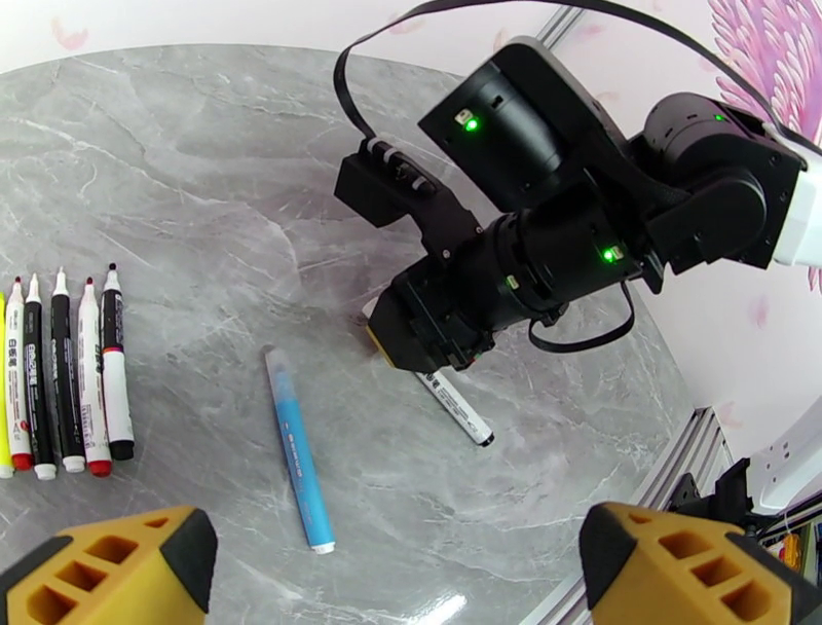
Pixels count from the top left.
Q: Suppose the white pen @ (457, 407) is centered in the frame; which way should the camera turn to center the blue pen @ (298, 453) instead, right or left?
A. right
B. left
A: B
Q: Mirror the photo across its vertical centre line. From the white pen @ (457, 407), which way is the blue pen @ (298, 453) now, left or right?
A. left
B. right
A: B
